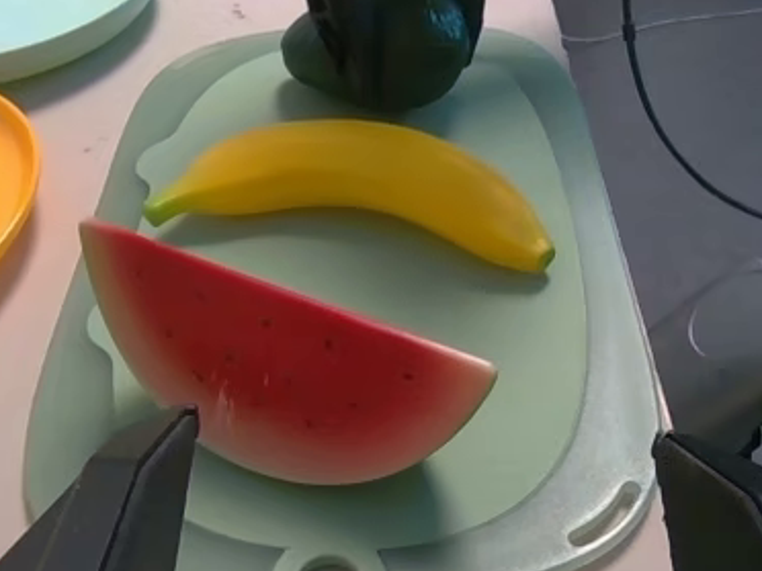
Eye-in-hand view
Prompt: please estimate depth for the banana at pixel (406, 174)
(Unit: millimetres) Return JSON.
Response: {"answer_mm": 312}

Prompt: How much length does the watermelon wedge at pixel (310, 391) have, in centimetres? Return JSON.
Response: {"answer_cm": 10.6}

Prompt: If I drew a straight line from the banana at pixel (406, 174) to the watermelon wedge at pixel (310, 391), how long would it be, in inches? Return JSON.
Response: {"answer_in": 5.2}

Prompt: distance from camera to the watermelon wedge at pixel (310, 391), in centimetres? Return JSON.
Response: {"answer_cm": 21.7}

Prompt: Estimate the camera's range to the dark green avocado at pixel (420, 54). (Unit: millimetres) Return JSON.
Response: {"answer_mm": 345}

